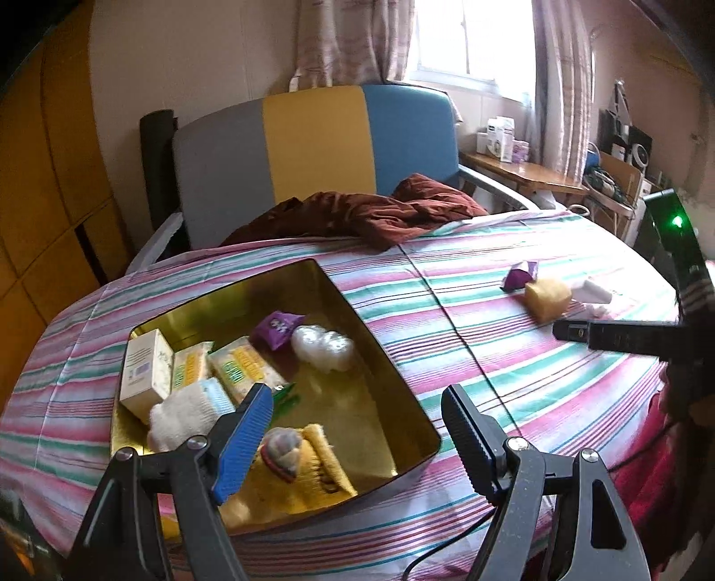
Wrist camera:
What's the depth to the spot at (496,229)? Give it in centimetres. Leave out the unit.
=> 52.1
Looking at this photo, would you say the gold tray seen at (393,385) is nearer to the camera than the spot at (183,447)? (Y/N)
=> N
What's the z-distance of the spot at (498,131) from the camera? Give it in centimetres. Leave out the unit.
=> 99.4
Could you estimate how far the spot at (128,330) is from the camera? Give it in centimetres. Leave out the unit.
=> 35.6
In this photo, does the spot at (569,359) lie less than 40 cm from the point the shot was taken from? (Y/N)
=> Y
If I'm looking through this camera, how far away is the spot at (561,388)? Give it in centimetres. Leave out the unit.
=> 23.3
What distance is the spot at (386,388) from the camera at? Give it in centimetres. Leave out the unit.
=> 24.8
